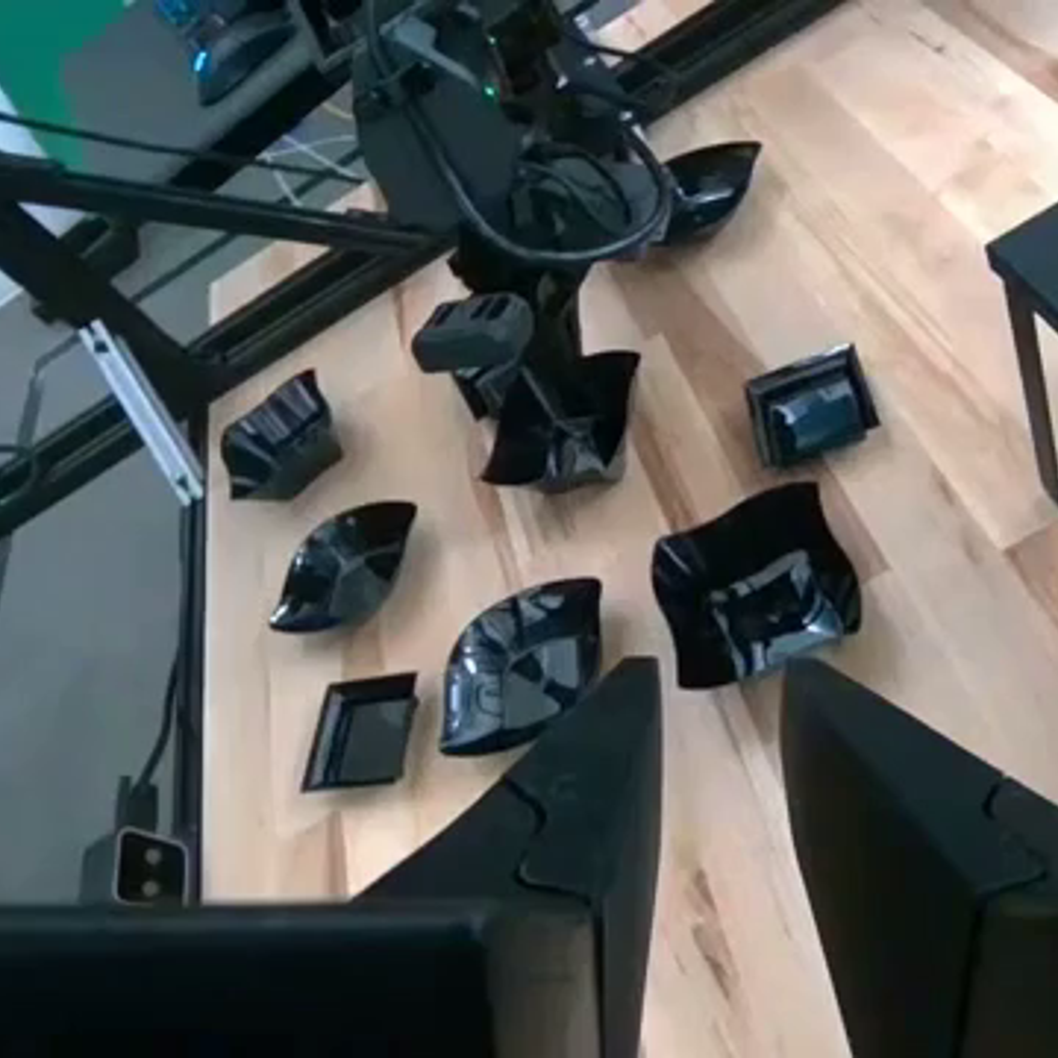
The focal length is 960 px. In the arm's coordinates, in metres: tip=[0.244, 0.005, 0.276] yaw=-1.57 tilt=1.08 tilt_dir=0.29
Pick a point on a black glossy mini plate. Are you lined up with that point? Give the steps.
Black glossy mini plate: at (360, 750)
Where the gripper would land if lowered straight down: right of the picture
Gap right in the picture: about -0.315 m
Gap up in the picture: about 0.159 m
Picture right, in the arm's axes = (cos(yaw), sin(yaw)) = (cos(-1.57), sin(-1.57)) = (0.001, -1.000)
Picture up, in the arm's axes = (-sin(yaw), cos(yaw)) = (1.000, 0.001)
Move = gap right * picture right + gap up * picture up = -0.315 * (0.001, -1.000) + 0.159 * (1.000, 0.001) = (0.159, 0.315) m
Goal = tip + move = (0.244, 0.005) + (0.159, 0.315) = (0.403, 0.320) m
Length of the move = sqrt(0.159^2 + 0.315^2) = 0.353 m
Lined up (within 0.02 m)? 0.353 >= 0.02, so no
